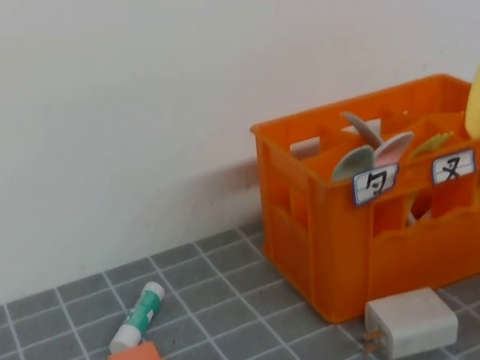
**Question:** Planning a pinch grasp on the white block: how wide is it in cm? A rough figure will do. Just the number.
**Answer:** 6

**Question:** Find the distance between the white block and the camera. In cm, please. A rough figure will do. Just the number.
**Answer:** 48

